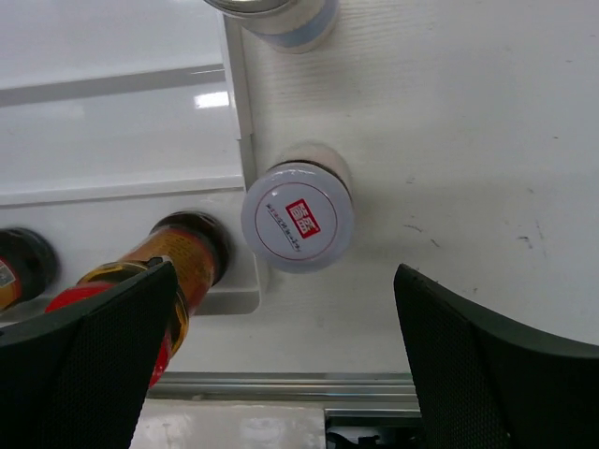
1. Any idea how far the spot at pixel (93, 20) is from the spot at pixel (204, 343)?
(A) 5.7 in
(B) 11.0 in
B
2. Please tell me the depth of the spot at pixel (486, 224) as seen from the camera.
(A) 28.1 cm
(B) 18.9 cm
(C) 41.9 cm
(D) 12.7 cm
A
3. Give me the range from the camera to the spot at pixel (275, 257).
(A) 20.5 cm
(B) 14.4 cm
A
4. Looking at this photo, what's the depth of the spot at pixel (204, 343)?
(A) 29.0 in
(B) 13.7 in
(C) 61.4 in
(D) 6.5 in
B
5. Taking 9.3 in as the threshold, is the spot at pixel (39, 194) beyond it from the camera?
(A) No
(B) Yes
B
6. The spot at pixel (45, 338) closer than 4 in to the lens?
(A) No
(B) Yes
B
